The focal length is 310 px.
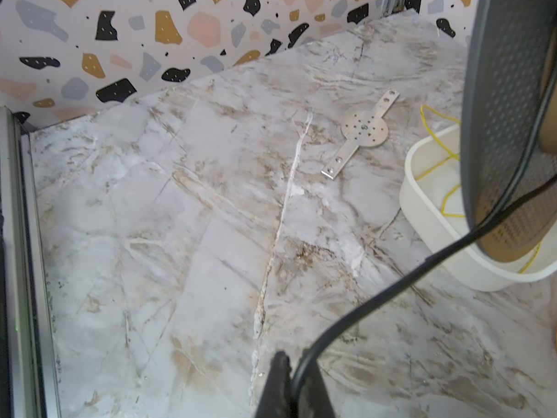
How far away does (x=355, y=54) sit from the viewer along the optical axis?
52.5 centimetres

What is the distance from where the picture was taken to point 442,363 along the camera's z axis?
0.284m

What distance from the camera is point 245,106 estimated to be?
0.460 m

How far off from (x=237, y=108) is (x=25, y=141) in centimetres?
28.6

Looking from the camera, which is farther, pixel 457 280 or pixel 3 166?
pixel 3 166

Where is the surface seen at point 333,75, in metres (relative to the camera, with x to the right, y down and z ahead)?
(0.092, -0.207, 0.495)

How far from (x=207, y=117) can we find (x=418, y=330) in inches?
14.37

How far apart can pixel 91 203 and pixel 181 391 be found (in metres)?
0.228

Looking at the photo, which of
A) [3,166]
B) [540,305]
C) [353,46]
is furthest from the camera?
[353,46]

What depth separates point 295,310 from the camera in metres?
0.311

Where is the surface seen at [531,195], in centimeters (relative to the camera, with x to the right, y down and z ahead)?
(11.7, -0.6, 13.7)

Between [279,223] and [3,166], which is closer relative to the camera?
[279,223]

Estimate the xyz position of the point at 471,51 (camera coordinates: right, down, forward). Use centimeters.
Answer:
(6.2, -4.7, 9.3)

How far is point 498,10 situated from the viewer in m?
0.089

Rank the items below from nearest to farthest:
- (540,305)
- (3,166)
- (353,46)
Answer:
(540,305)
(3,166)
(353,46)

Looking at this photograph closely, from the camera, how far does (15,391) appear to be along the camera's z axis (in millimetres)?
283

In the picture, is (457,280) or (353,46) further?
(353,46)

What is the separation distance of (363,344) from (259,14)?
1.708 ft

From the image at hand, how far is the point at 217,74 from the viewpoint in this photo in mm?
500

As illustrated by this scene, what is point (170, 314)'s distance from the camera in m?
0.312

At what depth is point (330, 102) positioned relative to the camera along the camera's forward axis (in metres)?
0.463

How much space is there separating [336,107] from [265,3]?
0.235m

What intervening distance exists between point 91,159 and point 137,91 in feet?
0.583
